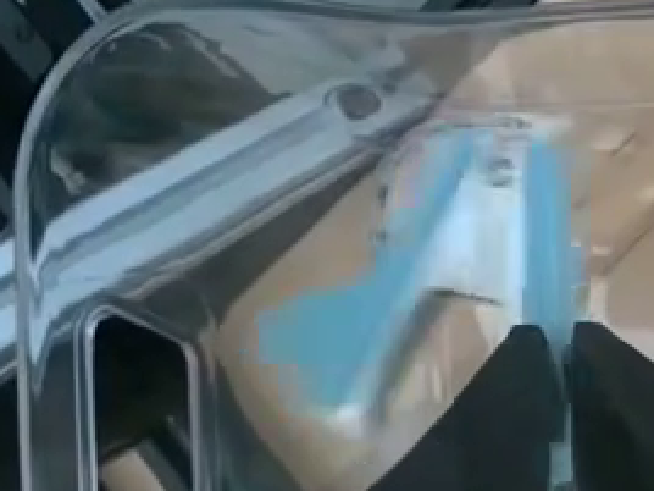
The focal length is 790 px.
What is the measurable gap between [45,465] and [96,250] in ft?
0.14

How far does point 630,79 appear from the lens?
0.18m

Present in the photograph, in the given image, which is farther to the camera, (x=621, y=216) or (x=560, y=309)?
(x=621, y=216)

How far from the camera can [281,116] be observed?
194 millimetres

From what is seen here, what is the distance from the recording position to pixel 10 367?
17.0 centimetres

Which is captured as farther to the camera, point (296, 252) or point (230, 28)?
point (296, 252)

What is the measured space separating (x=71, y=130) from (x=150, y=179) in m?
0.04

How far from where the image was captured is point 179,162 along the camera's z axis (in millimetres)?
186

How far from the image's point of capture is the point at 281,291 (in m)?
0.23

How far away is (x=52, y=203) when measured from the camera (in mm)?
153

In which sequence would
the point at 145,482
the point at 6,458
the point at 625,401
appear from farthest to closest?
the point at 145,482
the point at 6,458
the point at 625,401

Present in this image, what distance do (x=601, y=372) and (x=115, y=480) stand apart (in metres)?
0.20

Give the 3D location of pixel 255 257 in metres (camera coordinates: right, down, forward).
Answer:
(-0.019, 0.003, 0.233)

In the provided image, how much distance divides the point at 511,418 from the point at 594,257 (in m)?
0.13

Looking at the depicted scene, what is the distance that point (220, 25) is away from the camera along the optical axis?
0.12 meters

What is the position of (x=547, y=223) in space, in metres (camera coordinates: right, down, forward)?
(0.033, -0.003, 0.115)

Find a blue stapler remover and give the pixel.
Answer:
(442, 255)

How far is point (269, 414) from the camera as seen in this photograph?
240 mm
